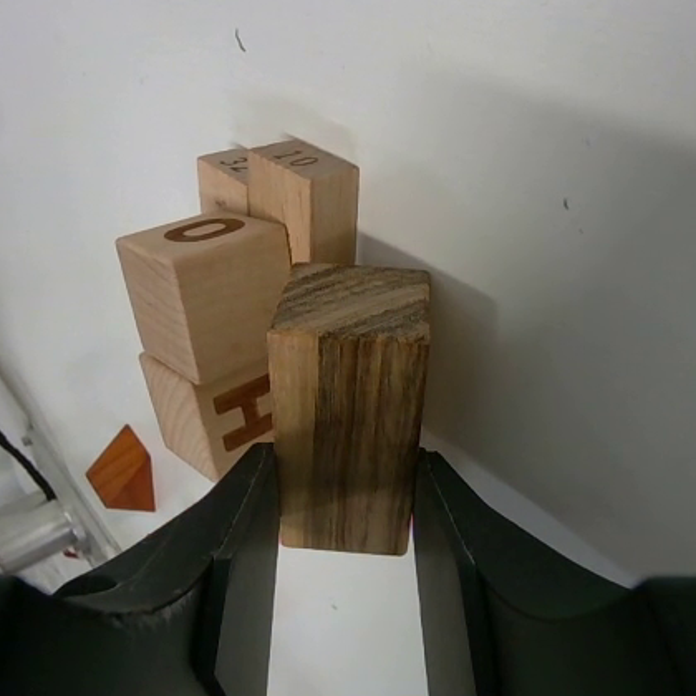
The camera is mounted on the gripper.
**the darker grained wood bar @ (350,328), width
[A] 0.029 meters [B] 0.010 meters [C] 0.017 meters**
[A] 0.029 meters

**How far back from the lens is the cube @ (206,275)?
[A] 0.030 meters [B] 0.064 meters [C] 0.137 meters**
[C] 0.137 meters

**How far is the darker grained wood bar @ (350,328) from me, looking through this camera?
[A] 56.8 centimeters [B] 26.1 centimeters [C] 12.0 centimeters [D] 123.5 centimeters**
[C] 12.0 centimeters

